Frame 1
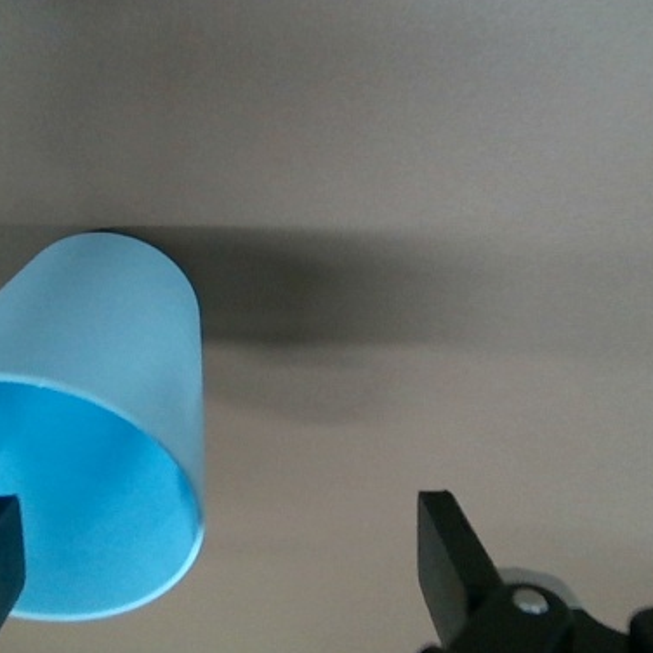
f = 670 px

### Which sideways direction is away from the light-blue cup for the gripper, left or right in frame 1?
right

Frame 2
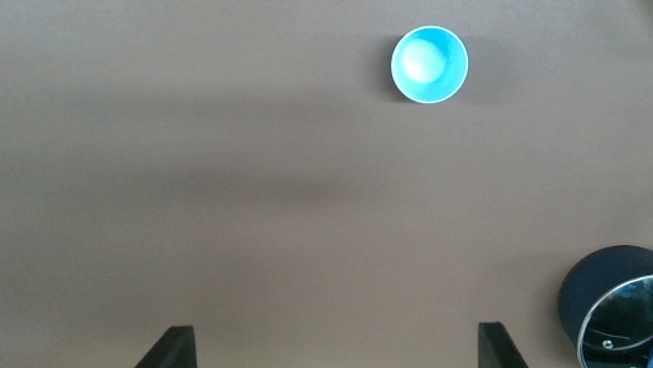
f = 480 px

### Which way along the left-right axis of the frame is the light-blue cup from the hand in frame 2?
right

